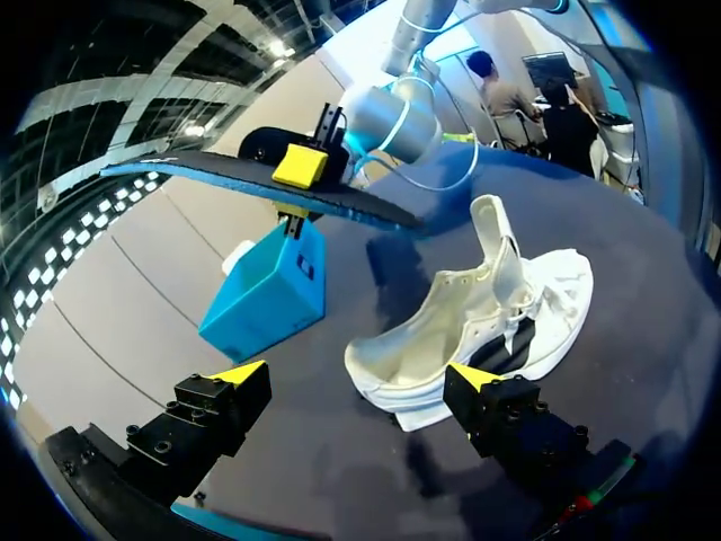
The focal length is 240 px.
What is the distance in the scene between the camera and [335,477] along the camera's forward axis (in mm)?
217

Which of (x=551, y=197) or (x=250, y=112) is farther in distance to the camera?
(x=250, y=112)

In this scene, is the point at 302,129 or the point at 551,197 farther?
the point at 302,129

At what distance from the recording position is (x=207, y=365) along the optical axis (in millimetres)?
1717

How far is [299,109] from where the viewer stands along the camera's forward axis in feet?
6.05

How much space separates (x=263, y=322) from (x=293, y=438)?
0.25 meters

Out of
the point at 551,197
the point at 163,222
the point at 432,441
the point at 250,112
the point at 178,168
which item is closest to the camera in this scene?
the point at 178,168

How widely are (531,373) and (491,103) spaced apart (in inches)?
76.34

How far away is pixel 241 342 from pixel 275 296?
17.4cm

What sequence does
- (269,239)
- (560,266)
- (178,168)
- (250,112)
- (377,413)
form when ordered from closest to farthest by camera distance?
(178,168)
(560,266)
(377,413)
(269,239)
(250,112)

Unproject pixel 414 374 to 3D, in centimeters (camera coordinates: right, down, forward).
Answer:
(5.6, 9.8, 21.9)

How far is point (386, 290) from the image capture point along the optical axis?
0.43m

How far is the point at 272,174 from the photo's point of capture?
0.13 meters

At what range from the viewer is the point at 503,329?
16.1cm

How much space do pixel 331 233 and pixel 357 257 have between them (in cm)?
26.3

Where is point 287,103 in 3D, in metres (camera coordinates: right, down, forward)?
(-0.684, -1.682, 1.799)

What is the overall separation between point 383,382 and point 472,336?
0.08m

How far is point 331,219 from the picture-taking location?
0.93 m

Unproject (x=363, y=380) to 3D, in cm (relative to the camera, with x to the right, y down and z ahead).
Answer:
(0.4, 8.7, 18.6)

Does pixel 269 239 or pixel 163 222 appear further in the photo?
pixel 163 222

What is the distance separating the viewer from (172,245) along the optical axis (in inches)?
69.47

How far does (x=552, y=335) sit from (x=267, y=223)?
2.83 metres

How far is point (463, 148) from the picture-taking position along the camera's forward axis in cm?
72.1
